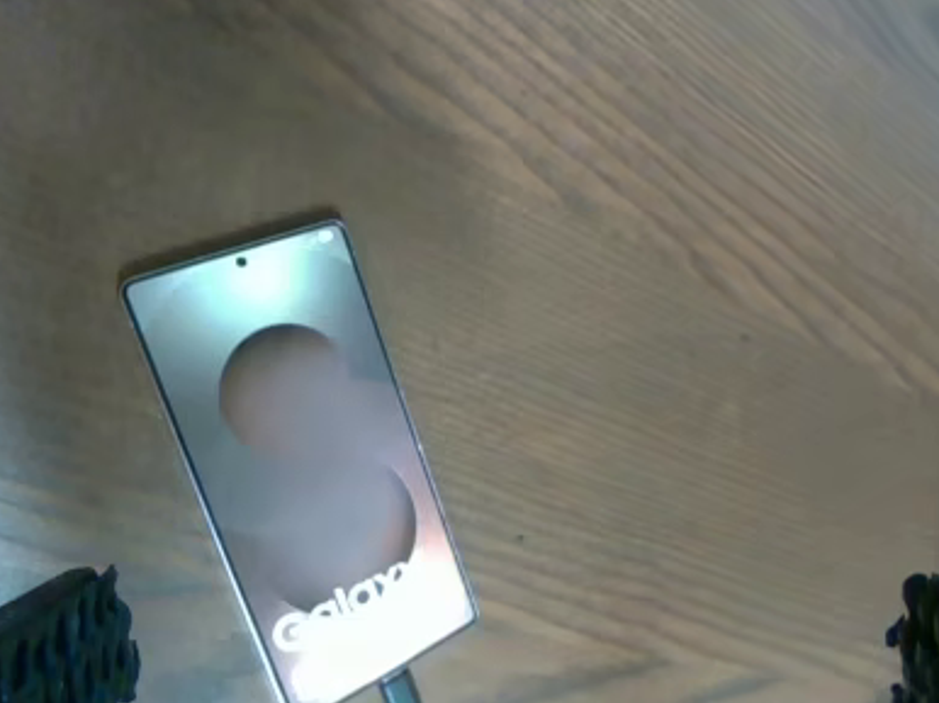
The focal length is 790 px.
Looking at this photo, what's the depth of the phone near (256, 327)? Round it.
approximately 27 cm
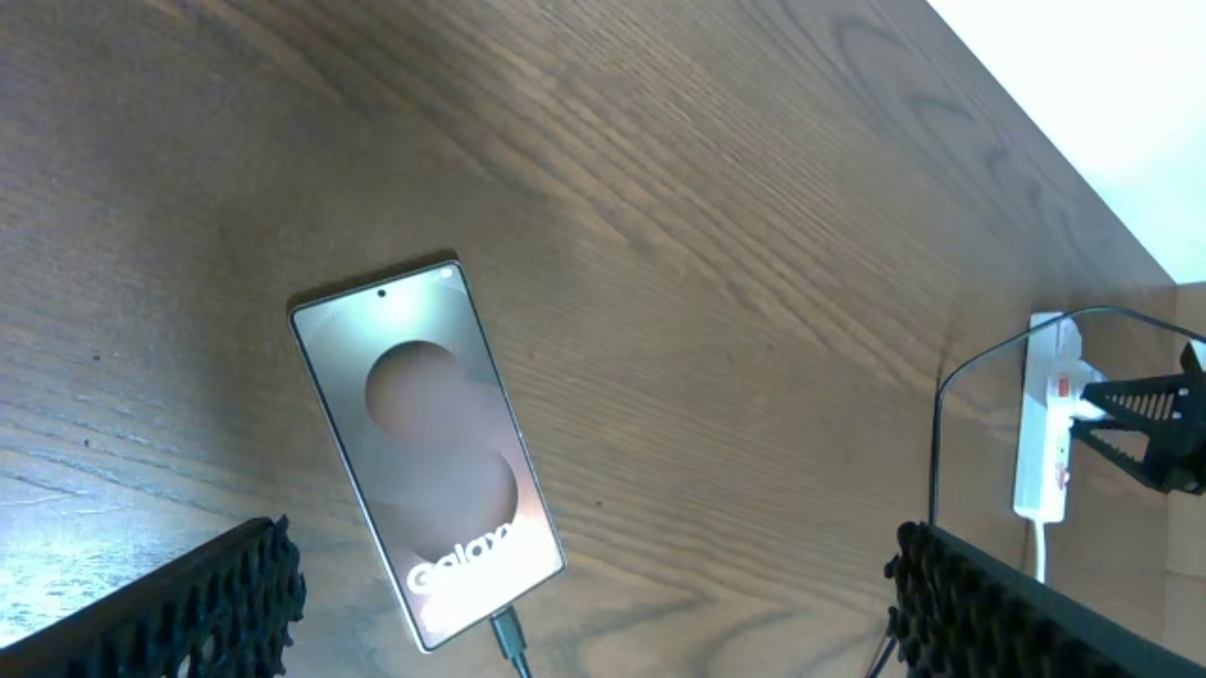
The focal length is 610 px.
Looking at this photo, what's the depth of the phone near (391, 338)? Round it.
approximately 27 cm
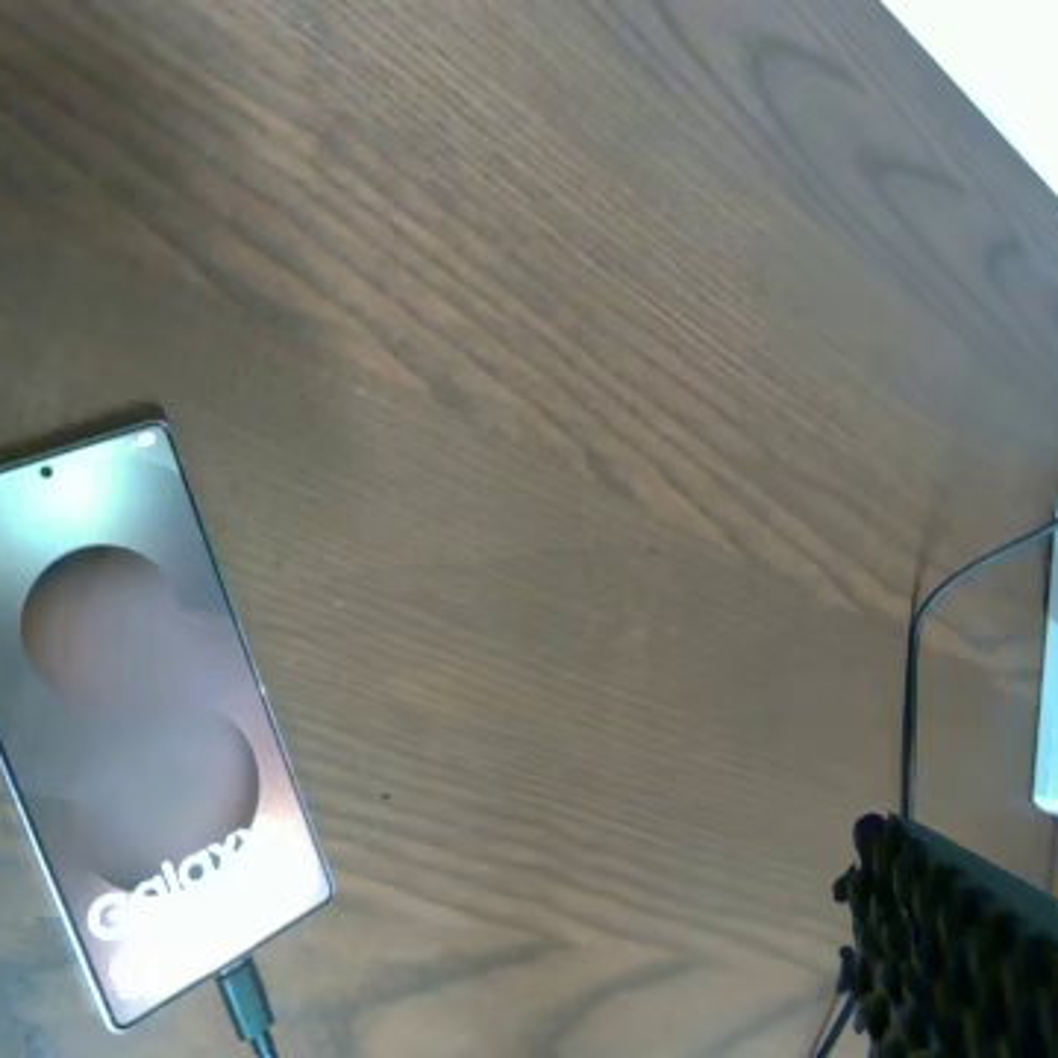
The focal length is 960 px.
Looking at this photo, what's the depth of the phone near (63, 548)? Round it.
approximately 27 cm
